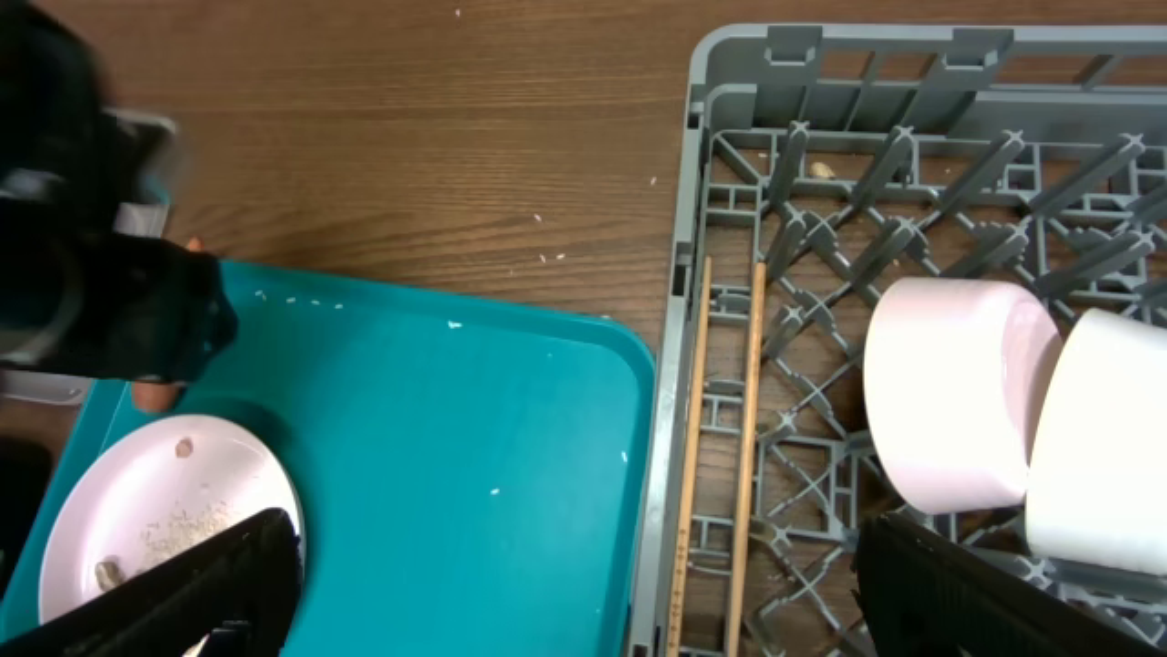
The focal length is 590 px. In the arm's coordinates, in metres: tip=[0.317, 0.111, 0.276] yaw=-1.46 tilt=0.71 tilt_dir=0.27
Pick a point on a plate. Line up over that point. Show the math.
Plate: pixel (188, 475)
Where the gripper would land: (633, 509)
Gap right in the picture ≈ -0.316 m
Gap up in the picture ≈ 0.015 m
Picture right, in the arm's axes = (cos(yaw), sin(yaw)) = (cos(-1.46), sin(-1.46)) = (0.111, -0.994)
Picture up, in the arm's axes = (-sin(yaw), cos(yaw)) = (0.994, 0.111)
Move = gap right × picture right + gap up × picture up = -0.316 × (0.111, -0.994) + 0.015 × (0.994, 0.111) = (-0.020, 0.316) m
Goal = tip + move = (0.317, 0.111) + (-0.020, 0.316) = (0.297, 0.427) m
Distance to move = √((-0.020)² + 0.316²) = 0.317 m
Already lined up (within 0.02 m)? 0.317 ≥ 0.02, so no
